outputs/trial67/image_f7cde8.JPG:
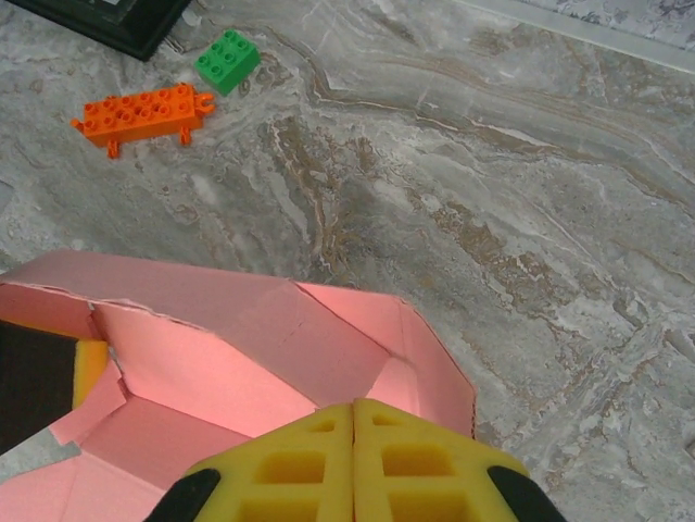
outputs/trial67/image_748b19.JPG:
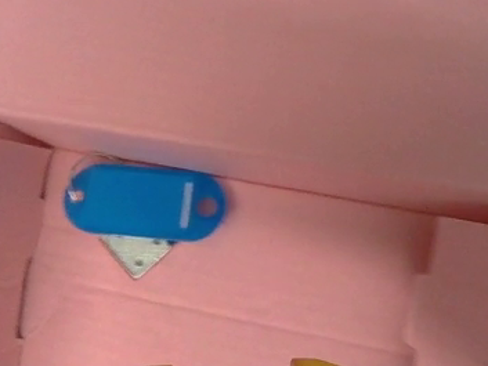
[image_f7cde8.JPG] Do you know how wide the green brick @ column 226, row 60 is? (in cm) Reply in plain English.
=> Width-wise, the green brick @ column 226, row 60 comes in at 5.0 cm.
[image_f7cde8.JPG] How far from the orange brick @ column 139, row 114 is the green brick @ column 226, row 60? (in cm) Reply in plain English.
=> A string stretched from the green brick @ column 226, row 60 to the orange brick @ column 139, row 114 would measure 8.6 cm.
